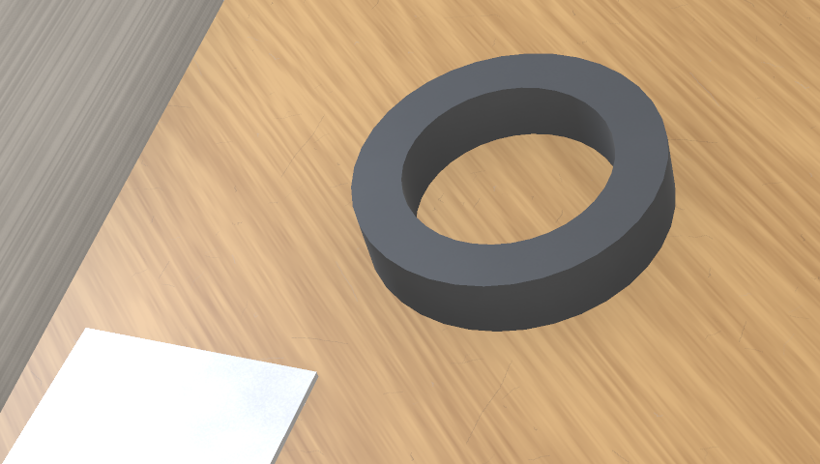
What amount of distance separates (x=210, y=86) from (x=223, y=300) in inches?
4.68

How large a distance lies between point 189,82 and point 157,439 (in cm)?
18.3

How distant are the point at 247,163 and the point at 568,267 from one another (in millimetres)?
160

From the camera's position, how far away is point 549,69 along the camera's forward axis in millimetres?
626

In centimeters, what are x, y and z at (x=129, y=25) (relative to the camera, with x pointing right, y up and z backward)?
(-10.9, 8.0, -66.5)

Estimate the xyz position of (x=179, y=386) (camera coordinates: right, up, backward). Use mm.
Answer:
(-80, -53, -591)

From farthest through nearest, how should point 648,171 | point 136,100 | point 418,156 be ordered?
point 136,100, point 418,156, point 648,171

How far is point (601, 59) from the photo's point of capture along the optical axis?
2.163 ft

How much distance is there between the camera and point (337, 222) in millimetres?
631

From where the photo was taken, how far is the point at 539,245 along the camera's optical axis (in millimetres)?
570

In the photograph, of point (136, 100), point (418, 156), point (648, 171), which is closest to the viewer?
point (648, 171)

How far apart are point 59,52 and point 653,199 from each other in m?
0.221

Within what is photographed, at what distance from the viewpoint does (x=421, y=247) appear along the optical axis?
580mm

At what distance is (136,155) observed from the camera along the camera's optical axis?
679mm

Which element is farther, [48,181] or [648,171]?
[48,181]

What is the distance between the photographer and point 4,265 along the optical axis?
0.600 m

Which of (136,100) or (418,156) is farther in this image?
(136,100)

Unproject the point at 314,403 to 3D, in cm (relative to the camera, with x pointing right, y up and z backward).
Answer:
(-3.2, -5.8, -57.6)

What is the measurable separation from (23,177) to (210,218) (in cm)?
7.5

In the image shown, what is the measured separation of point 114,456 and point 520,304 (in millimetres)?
146

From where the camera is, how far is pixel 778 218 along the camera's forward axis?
586mm

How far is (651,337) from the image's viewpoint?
564 millimetres
